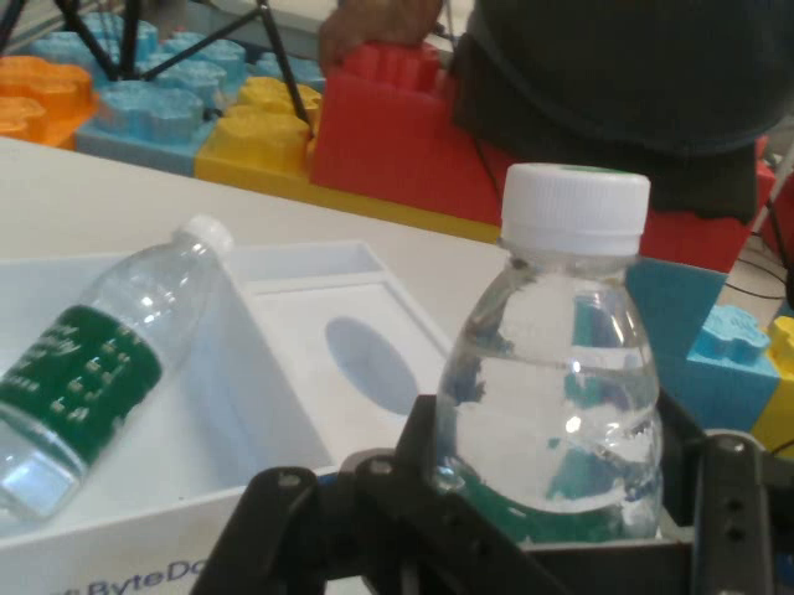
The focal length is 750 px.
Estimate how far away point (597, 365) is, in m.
0.146
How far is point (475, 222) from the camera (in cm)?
101.3
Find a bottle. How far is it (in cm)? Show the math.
Position in the image: (70, 393)
Opposite edges: (50, 326), (141, 401)
Span in pixels = sqrt((141 - 50)**2 + (401 - 326)**2) = 118 px
True span ~ 5.7 cm
Depth = focal length * true span / span in pixels = 750 * 5.7 / 118 = 36.2 cm
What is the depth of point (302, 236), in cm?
67.1
